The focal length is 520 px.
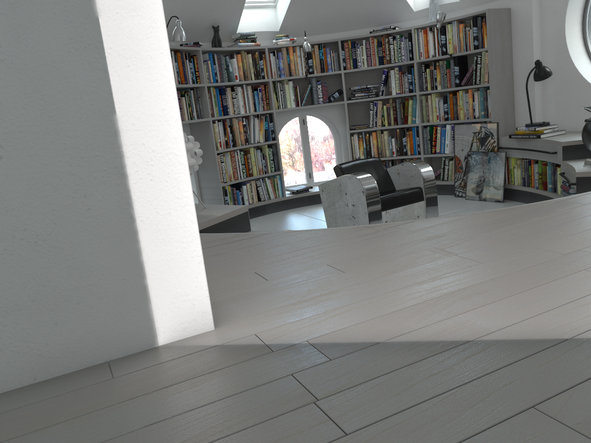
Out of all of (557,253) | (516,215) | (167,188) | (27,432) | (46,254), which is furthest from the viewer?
(516,215)

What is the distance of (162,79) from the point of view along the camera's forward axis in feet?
4.39

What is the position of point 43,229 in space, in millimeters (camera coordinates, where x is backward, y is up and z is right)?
(-1267, -19, -613)

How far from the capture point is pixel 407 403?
103 cm

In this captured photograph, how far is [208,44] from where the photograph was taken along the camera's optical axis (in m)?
6.20

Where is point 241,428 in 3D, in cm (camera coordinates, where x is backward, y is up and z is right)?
(-102, -40, -11)

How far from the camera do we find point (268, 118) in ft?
21.2

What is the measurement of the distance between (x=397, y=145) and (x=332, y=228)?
4.37 m

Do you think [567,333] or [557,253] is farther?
[557,253]

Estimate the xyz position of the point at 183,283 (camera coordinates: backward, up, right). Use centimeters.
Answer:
(-144, -17, -31)

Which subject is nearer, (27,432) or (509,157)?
(27,432)

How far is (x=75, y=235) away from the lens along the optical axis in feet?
4.27

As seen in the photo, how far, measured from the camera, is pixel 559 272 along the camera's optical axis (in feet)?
5.28

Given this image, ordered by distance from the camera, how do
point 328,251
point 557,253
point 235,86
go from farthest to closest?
point 235,86, point 328,251, point 557,253

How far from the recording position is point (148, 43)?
51.5 inches

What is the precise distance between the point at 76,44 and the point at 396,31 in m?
5.62

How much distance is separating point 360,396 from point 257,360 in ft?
1.01

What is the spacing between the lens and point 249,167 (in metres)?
6.37

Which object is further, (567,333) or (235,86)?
(235,86)

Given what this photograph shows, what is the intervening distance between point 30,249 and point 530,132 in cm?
506

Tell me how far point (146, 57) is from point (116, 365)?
31.3 inches

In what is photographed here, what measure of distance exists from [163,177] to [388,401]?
31.0 inches

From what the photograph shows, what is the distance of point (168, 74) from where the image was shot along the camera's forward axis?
1.34m
